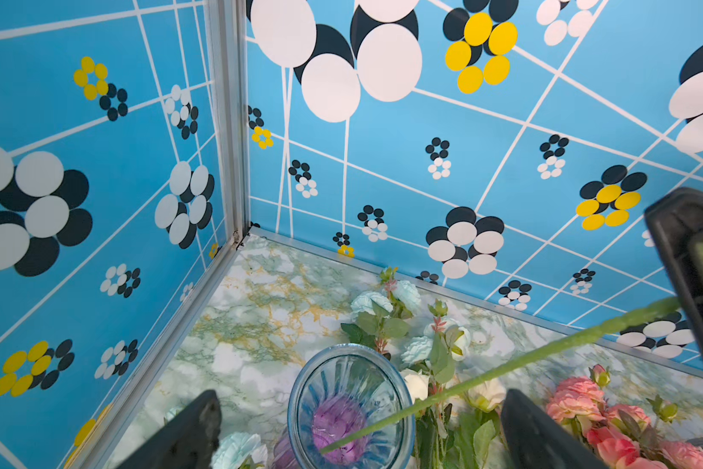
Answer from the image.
Query: If you spun the picture half a turn, which of the blue flower at (362,302) or the vase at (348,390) would sit lower in the frame?
Result: the blue flower
Query: If a background remover erased everything farther away than the nearer of the vase and the blue flower at (362,302), would the vase be erased?
Result: no
Query: If the lens is focused on the vase, should I tell the photographer to turn the focus nearer or farther to sharpen the blue flower at (362,302)?
Result: farther
